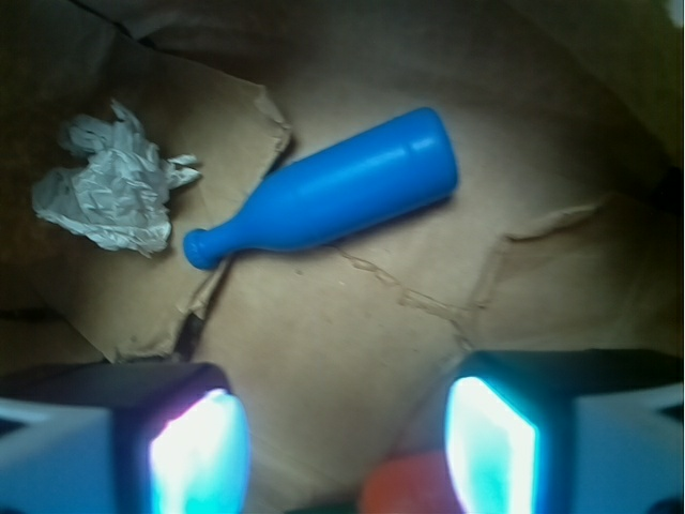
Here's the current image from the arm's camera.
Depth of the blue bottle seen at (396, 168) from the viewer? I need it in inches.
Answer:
approx. 4.7 inches
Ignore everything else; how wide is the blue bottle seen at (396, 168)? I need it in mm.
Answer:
approx. 31 millimeters
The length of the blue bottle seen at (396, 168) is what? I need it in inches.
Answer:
approx. 4.3 inches
